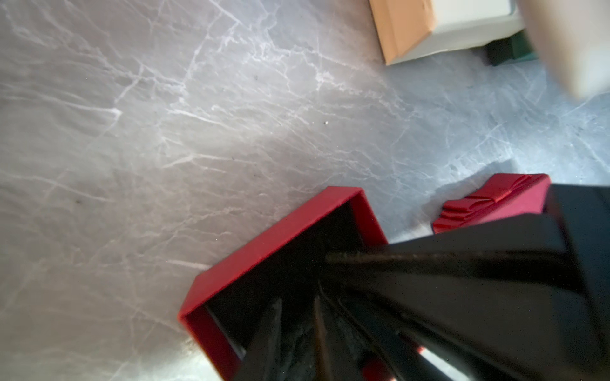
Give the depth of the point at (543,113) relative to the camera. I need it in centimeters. 17.4
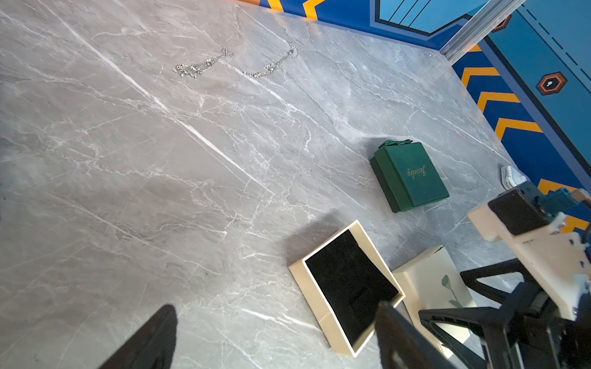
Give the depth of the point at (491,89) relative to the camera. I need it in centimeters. 66.5
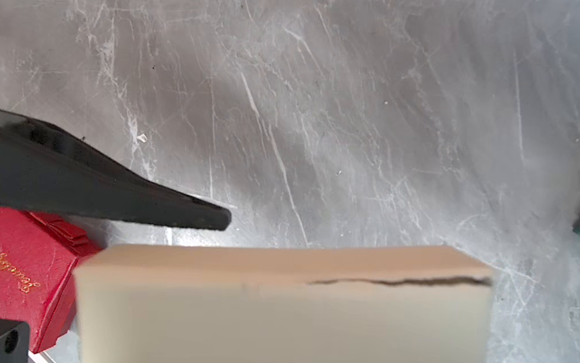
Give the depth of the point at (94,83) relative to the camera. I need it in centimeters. 30.7
